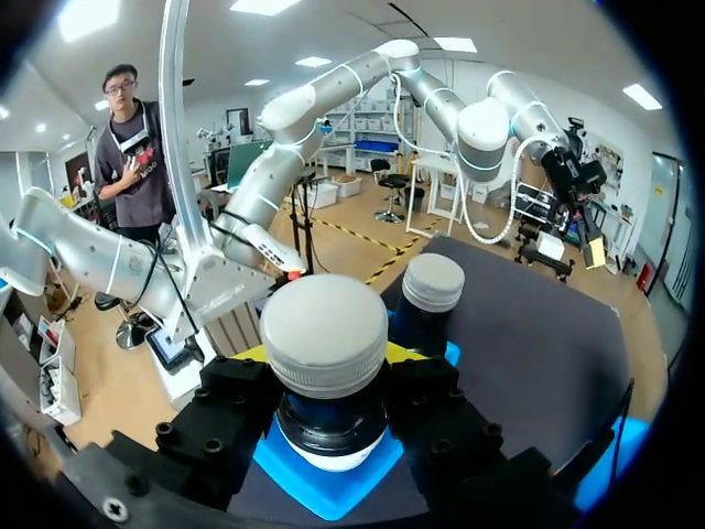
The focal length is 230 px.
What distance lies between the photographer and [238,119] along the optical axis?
487.6 cm

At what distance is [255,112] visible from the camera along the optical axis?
5223mm

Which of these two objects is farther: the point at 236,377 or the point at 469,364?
the point at 469,364

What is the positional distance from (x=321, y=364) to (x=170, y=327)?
469 millimetres

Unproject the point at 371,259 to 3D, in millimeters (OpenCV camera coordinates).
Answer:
(264, 13, 1917)

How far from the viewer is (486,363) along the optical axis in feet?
0.913

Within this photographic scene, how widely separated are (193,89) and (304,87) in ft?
19.202

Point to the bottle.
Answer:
[324,332]

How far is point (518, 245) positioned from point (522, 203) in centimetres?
116.0

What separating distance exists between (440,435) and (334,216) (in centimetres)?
268.1

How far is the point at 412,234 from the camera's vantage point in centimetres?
228.0

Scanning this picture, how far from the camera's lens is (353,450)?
0.082m

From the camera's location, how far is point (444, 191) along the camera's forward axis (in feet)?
10.353

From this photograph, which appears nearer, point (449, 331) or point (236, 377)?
point (236, 377)

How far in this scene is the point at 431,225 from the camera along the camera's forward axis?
2.488 m

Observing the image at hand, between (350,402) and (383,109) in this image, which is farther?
(383,109)

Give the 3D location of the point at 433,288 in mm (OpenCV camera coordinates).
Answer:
(55, 18, 128)

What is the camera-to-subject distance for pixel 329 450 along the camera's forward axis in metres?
0.081
